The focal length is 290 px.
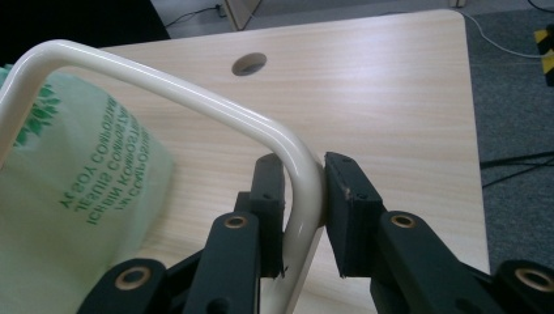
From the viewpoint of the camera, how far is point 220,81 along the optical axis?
0.38 m

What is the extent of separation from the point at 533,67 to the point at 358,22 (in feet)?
3.75

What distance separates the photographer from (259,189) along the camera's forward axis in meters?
0.08

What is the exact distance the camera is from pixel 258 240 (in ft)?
0.21

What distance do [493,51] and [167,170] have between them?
56.39 inches

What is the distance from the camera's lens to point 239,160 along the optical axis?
0.29 metres

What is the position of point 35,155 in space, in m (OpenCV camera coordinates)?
(-0.162, -0.001, 0.190)

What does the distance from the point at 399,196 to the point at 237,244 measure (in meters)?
0.19

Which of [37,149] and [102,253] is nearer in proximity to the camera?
[37,149]

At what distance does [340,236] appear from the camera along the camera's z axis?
0.252 ft

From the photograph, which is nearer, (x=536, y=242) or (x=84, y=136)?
(x=84, y=136)

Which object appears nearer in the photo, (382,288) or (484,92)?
(382,288)

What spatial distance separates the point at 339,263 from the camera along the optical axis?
3.07 inches

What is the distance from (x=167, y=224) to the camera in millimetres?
264

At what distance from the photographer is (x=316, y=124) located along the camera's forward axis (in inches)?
11.26

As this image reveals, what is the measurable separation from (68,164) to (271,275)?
203mm

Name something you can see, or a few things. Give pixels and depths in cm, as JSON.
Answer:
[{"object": "green bag", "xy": [72, 190], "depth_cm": 21.5}]

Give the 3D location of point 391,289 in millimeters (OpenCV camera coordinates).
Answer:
(27, 31, 65)
